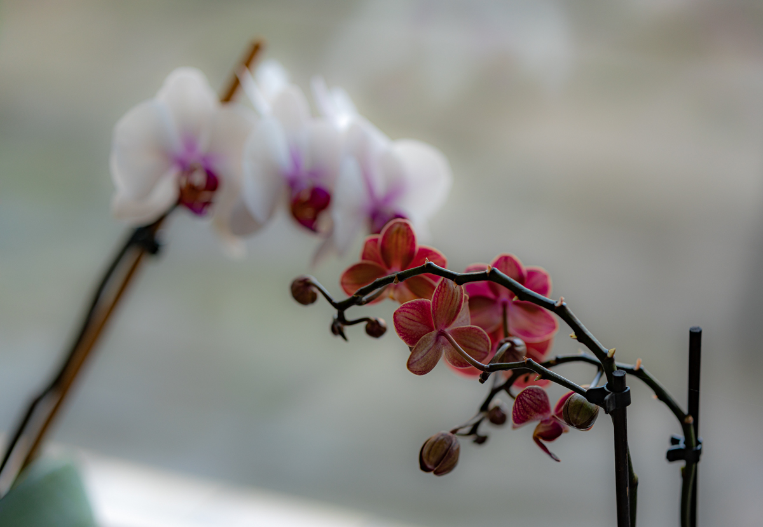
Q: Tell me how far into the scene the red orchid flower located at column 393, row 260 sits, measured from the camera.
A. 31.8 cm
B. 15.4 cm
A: A.
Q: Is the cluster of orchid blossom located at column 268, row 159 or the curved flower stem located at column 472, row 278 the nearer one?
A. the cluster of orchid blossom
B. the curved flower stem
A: B.
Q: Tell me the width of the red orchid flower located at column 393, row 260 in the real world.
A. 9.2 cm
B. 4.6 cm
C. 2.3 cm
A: B.
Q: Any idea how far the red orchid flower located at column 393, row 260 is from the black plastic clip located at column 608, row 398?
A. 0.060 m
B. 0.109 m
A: B.
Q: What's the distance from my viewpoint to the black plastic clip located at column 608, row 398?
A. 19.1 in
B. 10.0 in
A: B.
